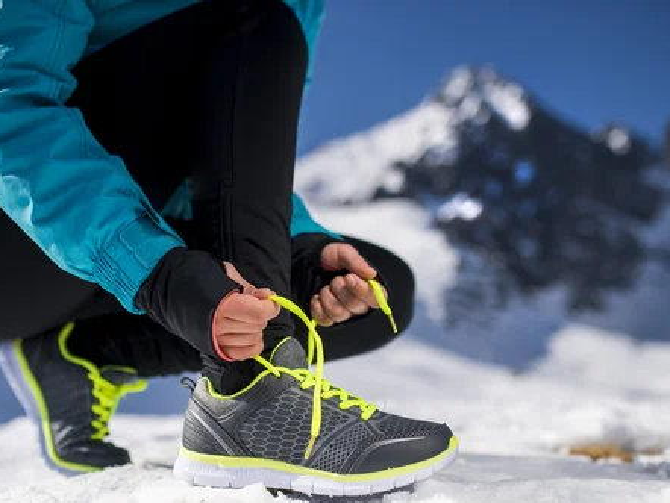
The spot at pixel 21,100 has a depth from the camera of 686 mm.
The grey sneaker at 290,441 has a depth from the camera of 713 mm.
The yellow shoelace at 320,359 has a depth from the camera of 721 mm.
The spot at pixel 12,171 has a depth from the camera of 676 mm.
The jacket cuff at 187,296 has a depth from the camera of 625 mm.
